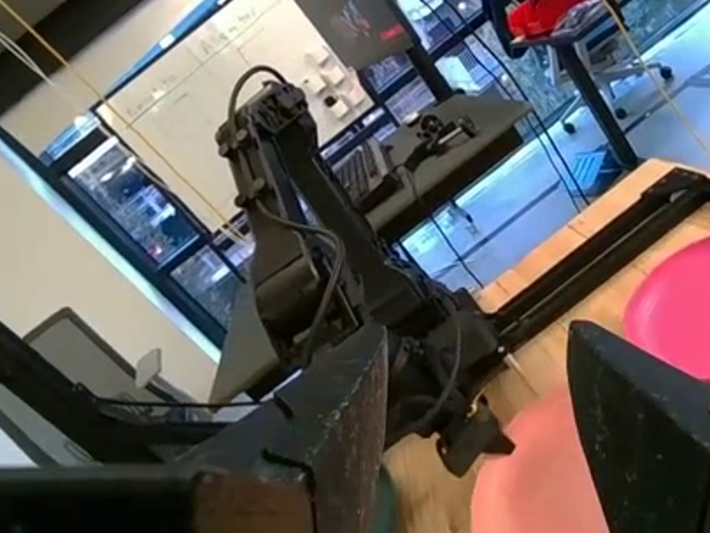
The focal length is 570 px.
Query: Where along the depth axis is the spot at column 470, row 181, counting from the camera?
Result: 98.0 centimetres
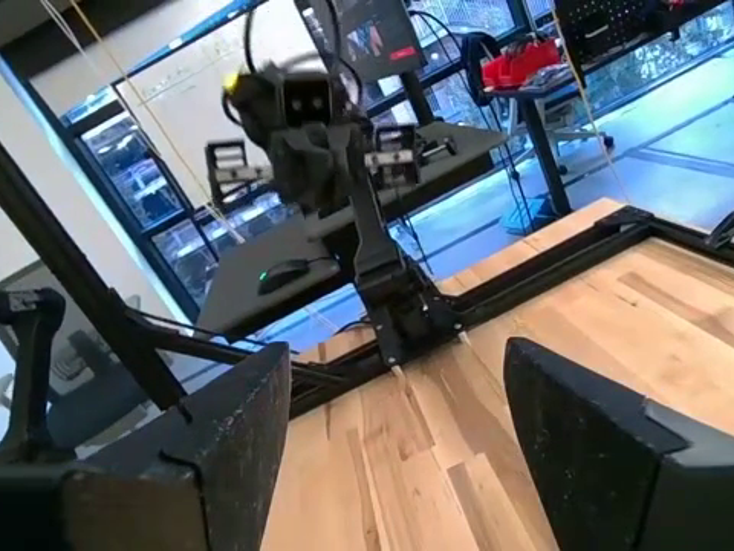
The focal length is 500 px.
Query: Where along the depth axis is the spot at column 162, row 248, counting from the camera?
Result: 356.1 centimetres
